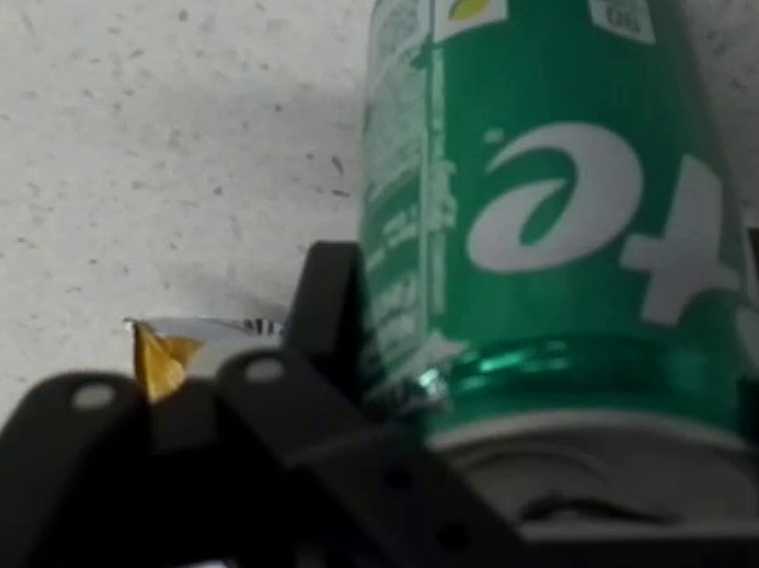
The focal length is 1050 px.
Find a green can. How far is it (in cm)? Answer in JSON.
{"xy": [572, 364], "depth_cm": 12.3}
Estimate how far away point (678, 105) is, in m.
0.155
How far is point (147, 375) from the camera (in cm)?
23.3
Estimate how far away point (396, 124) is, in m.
0.164
